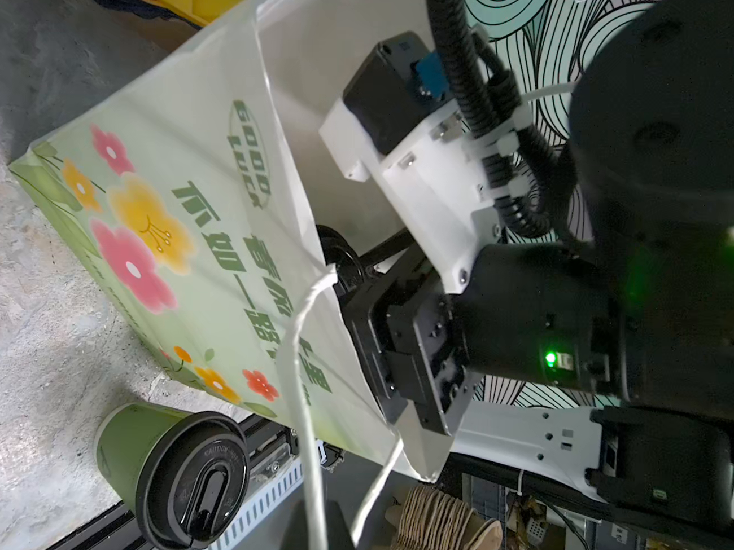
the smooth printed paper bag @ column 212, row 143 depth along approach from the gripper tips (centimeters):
7.9
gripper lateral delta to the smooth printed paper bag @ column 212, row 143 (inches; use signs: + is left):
+1.4
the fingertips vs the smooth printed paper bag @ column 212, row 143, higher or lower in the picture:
lower
